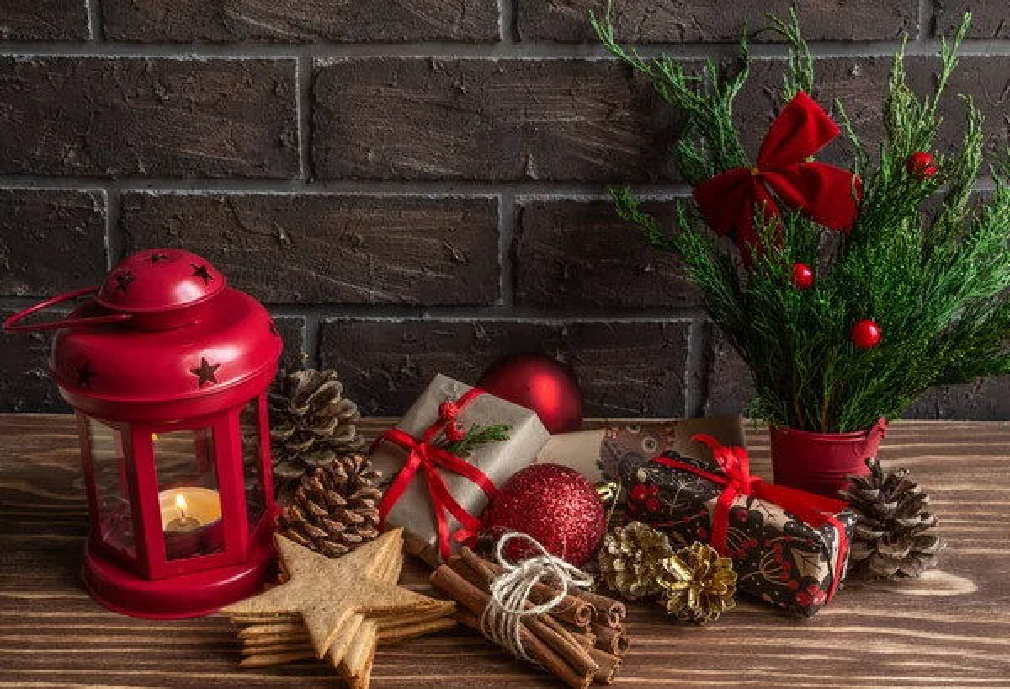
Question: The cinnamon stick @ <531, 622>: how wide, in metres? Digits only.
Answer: 0.012

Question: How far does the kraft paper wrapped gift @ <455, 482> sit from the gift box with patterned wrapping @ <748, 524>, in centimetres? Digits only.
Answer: 17.8

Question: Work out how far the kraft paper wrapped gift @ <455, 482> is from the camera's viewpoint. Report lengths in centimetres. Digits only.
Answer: 101.1

